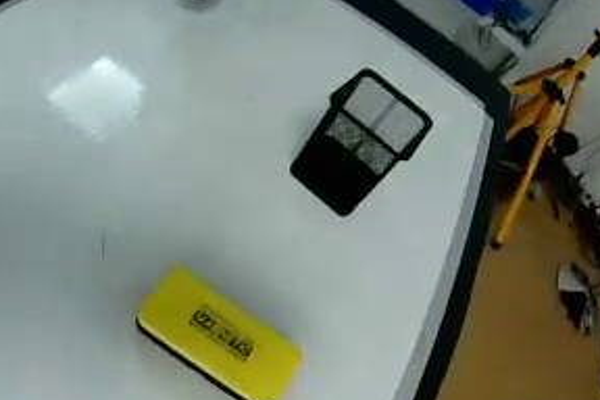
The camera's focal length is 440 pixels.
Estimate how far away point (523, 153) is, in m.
1.769
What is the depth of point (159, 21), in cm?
45.1
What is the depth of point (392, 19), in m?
0.648
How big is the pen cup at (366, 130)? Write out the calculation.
Real size ≈ 12.2 cm
Endpoints: (312, 194), (399, 92)
Apparent size = √((399 − 312)² + (194 − 92)²) = 134 px
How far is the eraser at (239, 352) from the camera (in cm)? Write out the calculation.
Real size ≈ 10.8 cm
Endpoints: (153, 293), (288, 386)
Apparent size = √((288 − 153)² + (386 − 293)²) = 164 px
Distance from the camera = focal length × real size ÷ apparent size = 440 × 10.8 ÷ 164 = 29.0 cm
